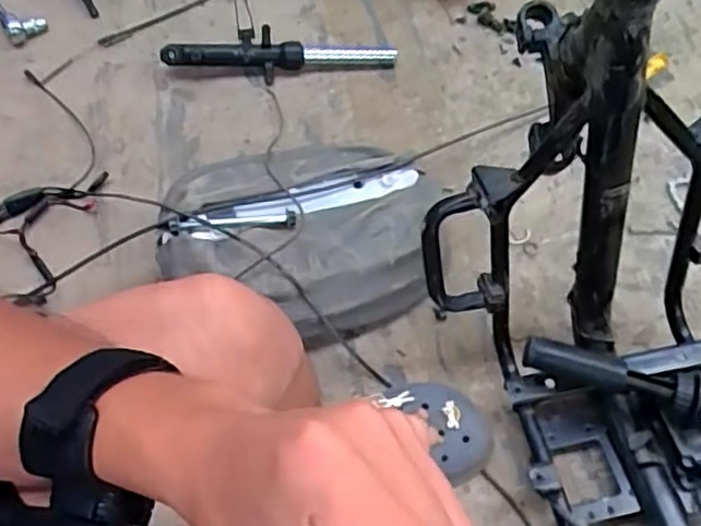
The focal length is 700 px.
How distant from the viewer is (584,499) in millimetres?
763

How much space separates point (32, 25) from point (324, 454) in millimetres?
992

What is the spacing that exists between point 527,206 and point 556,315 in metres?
0.157

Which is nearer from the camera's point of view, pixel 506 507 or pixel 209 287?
pixel 209 287

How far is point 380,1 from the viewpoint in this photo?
1.060 m

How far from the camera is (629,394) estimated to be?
0.779 m

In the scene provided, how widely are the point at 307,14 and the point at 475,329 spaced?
53.7 cm

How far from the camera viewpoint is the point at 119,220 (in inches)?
34.89

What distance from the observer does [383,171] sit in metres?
0.872

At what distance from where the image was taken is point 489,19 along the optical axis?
106.6 cm

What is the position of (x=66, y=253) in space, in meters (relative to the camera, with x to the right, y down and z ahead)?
(-0.355, -0.012, 0.851)

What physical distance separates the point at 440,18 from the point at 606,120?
53.8 centimetres

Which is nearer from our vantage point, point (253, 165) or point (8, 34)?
point (253, 165)

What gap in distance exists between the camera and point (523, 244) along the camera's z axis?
35.82 inches

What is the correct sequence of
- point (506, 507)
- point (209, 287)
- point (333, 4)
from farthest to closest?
1. point (333, 4)
2. point (506, 507)
3. point (209, 287)

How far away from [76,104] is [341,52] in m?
0.387

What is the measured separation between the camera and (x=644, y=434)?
0.743 m

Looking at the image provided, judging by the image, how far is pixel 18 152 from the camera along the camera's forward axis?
92.6cm

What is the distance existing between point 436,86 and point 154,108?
39.8cm

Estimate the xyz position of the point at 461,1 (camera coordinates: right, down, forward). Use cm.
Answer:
(17.3, -40.8, 107.1)

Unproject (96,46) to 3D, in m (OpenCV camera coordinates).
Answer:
(-0.376, -0.321, 0.992)

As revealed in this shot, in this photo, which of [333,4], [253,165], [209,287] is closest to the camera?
[209,287]
